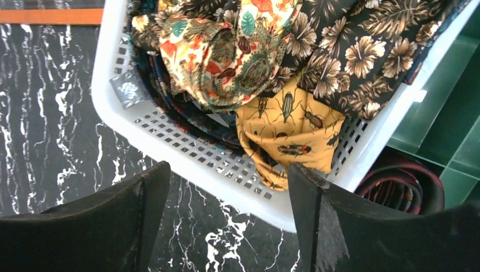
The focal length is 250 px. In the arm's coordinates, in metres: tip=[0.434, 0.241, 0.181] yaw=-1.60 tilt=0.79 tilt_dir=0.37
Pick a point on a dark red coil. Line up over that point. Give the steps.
Dark red coil: at (401, 181)
Where the gripper would land: (256, 149)
Gap right in the picture ~ 0.110 m
Gap up in the picture ~ -0.021 m
Picture right, in the arm's axes = (cos(yaw), sin(yaw)) = (cos(-1.60), sin(-1.60)) = (-0.029, -1.000)
Picture up, in the arm's axes = (-sin(yaw), cos(yaw)) = (1.000, -0.029)
Move = gap right * picture right + gap up * picture up = 0.110 * (-0.029, -1.000) + (-0.021) * (1.000, -0.029) = (-0.024, -0.109) m
New position = tip + move = (0.434, 0.241) + (-0.024, -0.109) = (0.410, 0.132) m
Length of the move = sqrt((-0.024)**2 + (-0.109)**2) = 0.112 m
Lined up before moving (within 0.02 m)? 0.112 >= 0.02, so no
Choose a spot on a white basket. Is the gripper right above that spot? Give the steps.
White basket: at (198, 176)
Where the gripper would land: (256, 149)
Gap right in the picture ~ -0.055 m
Gap up in the picture ~ -0.030 m
Picture right, in the arm's axes = (cos(yaw), sin(yaw)) = (cos(-1.60), sin(-1.60)) = (-0.029, -1.000)
Picture up, in the arm's axes = (-sin(yaw), cos(yaw)) = (1.000, -0.029)
Move = gap right * picture right + gap up * picture up = -0.055 * (-0.029, -1.000) + (-0.030) * (1.000, -0.029) = (-0.028, 0.056) m
New position = tip + move = (0.434, 0.241) + (-0.028, 0.056) = (0.406, 0.297) m
Length of the move = sqrt((-0.028)**2 + 0.056**2) = 0.063 m
Lined up (within 0.02 m)? 0.063 >= 0.02, so no
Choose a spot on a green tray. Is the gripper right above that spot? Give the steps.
Green tray: at (458, 136)
Where the gripper would land: (256, 149)
Gap right in the picture ~ 0.153 m
Gap up in the picture ~ 0.010 m
Picture right, in the arm's axes = (cos(yaw), sin(yaw)) = (cos(-1.60), sin(-1.60)) = (-0.029, -1.000)
Picture up, in the arm's axes = (-sin(yaw), cos(yaw)) = (1.000, -0.029)
Move = gap right * picture right + gap up * picture up = 0.153 * (-0.029, -1.000) + 0.010 * (1.000, -0.029) = (0.006, -0.153) m
New position = tip + move = (0.434, 0.241) + (0.006, -0.153) = (0.440, 0.088) m
Length of the move = sqrt(0.006**2 + (-0.153)**2) = 0.153 m
Lined up (within 0.02 m)? 0.153 >= 0.02, so no
